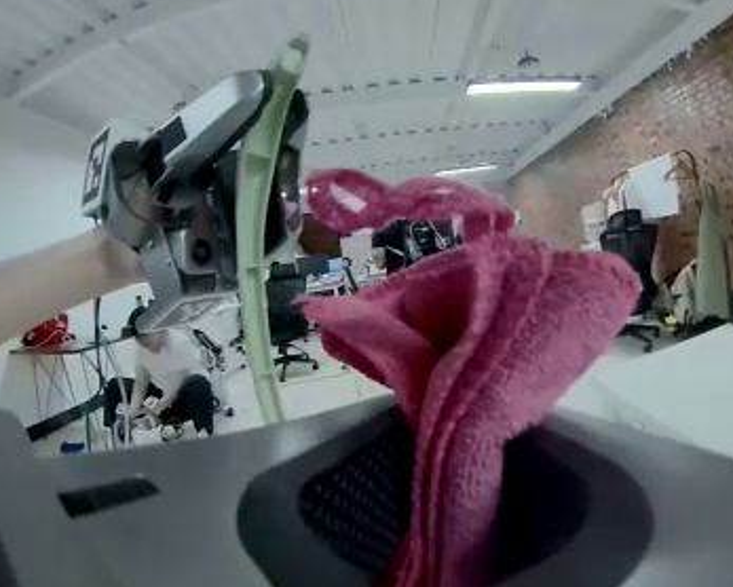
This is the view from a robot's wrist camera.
Question: How far away from the viewer does the point at (653, 24) sit? (Unit: metres) Number only.
Answer: 1.46

Question: What's the distance to the point at (565, 26) from the camera position? (Unit: metres) Number only.
Answer: 1.78

Question: Please report the distance between the lens and the point at (315, 32). (Unit: metres) Number only.
Answer: 2.10

